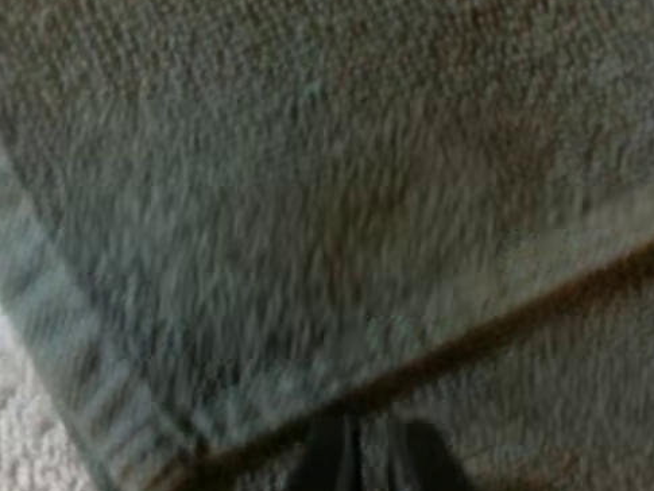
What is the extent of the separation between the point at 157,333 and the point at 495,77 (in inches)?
2.54

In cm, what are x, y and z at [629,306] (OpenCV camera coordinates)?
(4.6, 0.9, 12.5)

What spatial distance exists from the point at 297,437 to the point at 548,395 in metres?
0.038

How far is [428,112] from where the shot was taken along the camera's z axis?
126 mm

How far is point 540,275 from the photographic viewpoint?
0.407 feet

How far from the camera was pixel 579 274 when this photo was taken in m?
0.124

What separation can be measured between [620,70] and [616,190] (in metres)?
0.019

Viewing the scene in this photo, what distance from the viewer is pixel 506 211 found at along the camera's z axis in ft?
0.409

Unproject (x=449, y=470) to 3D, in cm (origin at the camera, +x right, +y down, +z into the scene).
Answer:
(1.3, 2.3, 8.5)

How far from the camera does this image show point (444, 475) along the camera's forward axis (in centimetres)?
8.3

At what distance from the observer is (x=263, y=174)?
12.2 centimetres

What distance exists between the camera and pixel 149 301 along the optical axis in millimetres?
121

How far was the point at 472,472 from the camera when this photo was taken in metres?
0.122

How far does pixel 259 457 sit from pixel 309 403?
0.036 feet

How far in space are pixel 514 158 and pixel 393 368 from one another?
37mm

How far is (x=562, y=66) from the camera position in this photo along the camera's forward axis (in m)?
0.128

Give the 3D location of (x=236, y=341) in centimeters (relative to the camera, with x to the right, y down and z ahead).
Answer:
(-1.3, 1.4, 12.1)

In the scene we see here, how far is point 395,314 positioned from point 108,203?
4.5 cm
